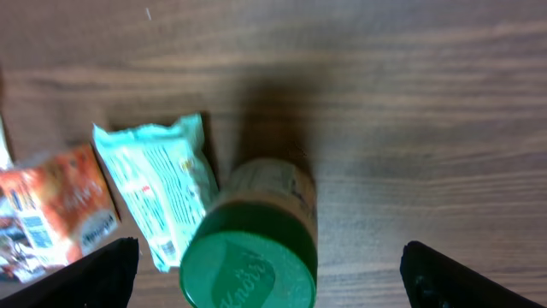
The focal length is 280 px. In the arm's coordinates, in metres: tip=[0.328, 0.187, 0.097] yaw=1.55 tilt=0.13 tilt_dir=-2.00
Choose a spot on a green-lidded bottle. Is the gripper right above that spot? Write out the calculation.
Green-lidded bottle: pixel (249, 262)
Spot straight below the gripper: (290, 150)
Error right in the picture ~ -0.012 m
Error up in the picture ~ -0.020 m
Picture right, in the arm's axes = (cos(yaw), sin(yaw)) = (cos(1.55), sin(1.55)) = (0.021, 1.000)
Picture up, in the arm's axes = (-sin(yaw), cos(yaw)) = (-1.000, 0.021)
Move = error right * picture right + error up * picture up = -0.012 * (0.021, 1.000) + (-0.020) * (-1.000, 0.021) = (0.020, -0.012) m
Target = tip + move = (0.328, 0.187) + (0.020, -0.012) = (0.348, 0.175) m
Length of the move = sqrt(0.020**2 + (-0.012)**2) = 0.023 m
Lined up (within 0.02 m)? 0.023 >= 0.02, so no
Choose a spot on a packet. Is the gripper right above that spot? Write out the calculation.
Packet: pixel (152, 156)
Spot straight below the gripper: (290, 150)
Error right in the picture ~ -0.085 m
Error up in the picture ~ 0.000 m
Picture right, in the arm's axes = (cos(yaw), sin(yaw)) = (cos(1.55), sin(1.55)) = (0.021, 1.000)
Picture up, in the arm's axes = (-sin(yaw), cos(yaw)) = (-1.000, 0.021)
Move = error right * picture right + error up * picture up = -0.085 * (0.021, 1.000) + 0.000 * (-1.000, 0.021) = (-0.002, -0.085) m
Target = tip + move = (0.328, 0.187) + (-0.002, -0.085) = (0.326, 0.102) m
Length of the move = sqrt((-0.002)**2 + (-0.085)**2) = 0.085 m
Lined up (within 0.02 m)? 0.085 >= 0.02, so no
